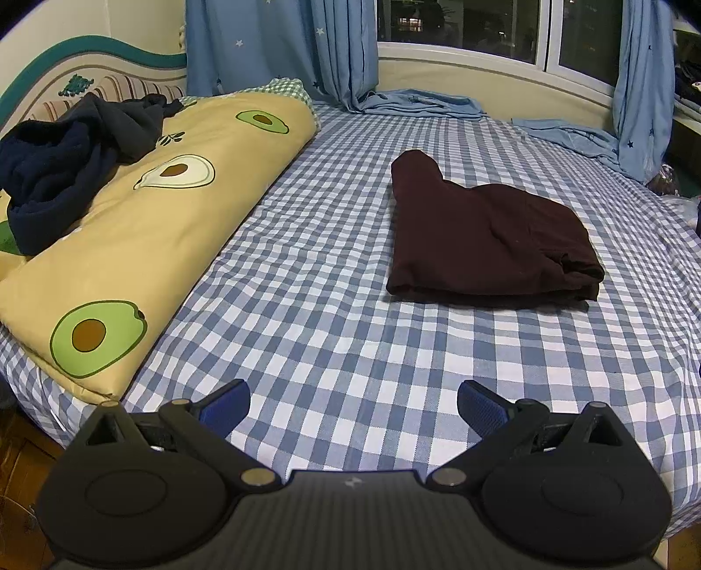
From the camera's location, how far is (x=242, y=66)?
1.174 m

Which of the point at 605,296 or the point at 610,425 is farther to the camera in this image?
the point at 605,296

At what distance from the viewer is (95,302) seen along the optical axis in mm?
305

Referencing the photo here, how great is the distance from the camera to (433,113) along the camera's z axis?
1142mm

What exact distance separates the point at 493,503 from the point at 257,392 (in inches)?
11.74

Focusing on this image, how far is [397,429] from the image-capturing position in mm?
288

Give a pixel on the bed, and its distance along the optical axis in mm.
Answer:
(333, 333), 375 mm

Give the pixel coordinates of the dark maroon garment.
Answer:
(486, 237)

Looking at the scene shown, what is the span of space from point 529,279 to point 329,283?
260 mm

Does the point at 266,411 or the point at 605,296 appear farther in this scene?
the point at 605,296

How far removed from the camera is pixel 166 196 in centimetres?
42.0

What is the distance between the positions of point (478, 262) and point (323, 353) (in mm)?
222

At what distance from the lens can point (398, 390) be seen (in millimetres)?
320

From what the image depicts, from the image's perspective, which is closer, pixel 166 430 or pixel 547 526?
pixel 547 526

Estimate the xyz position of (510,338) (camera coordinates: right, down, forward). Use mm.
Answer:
(193, 43, 366)

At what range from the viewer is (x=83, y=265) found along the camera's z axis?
0.320 metres

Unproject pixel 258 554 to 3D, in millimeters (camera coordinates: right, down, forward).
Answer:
(-15, 40, 38)

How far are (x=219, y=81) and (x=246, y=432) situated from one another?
5.438 feet

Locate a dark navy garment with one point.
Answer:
(65, 171)

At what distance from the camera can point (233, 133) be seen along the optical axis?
56.7 cm
